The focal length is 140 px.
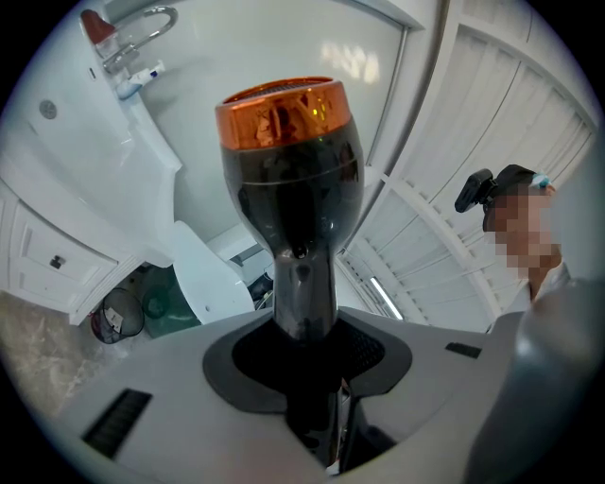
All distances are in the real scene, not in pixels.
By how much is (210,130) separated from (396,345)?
1011 mm

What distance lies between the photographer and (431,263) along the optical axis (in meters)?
1.902

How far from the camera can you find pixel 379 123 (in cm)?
121.0

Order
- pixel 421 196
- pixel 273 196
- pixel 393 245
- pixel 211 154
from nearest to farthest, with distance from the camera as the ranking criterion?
pixel 273 196 < pixel 211 154 < pixel 421 196 < pixel 393 245

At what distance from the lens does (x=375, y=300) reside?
3.877 metres

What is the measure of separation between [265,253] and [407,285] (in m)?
3.067

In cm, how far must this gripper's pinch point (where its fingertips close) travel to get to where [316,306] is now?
3.1

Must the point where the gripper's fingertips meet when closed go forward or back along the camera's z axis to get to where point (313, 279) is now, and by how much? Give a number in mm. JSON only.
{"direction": "back", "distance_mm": 29}

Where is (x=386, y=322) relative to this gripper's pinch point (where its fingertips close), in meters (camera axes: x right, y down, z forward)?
(0.043, -0.002, -0.036)

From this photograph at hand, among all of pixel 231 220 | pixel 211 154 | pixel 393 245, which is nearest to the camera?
pixel 211 154

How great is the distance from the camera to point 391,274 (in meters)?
2.921

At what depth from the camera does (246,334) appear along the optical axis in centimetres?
6.7

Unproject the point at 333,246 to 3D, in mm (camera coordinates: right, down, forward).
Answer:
(18, 4, 84)

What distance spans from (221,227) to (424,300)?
375.5 cm

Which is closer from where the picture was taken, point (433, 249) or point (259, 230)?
point (259, 230)

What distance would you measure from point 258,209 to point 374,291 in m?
4.566

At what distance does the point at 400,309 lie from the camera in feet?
9.971

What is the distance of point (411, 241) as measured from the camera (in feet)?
6.970

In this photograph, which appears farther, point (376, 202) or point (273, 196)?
point (376, 202)

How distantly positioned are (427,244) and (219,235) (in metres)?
2.846

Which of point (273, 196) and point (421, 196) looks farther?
point (421, 196)

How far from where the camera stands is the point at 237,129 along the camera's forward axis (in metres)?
0.054

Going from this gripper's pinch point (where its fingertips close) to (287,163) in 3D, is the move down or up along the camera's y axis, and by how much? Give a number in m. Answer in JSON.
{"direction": "up", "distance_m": 0.086}

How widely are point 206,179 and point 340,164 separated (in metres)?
1.067

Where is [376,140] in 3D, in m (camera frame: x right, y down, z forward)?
(0.877, -1.195, 1.408)

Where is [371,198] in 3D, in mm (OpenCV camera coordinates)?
(1167, -695, 2262)

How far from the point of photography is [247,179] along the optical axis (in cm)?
6.3
